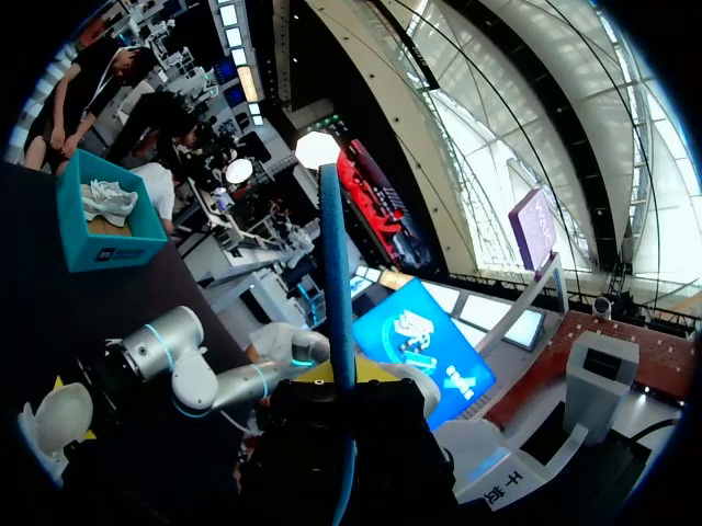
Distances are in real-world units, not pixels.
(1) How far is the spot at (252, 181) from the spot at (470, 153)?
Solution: 5.42 m.
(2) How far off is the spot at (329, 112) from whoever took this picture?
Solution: 5.40 m.
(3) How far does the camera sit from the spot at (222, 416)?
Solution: 0.52 m.
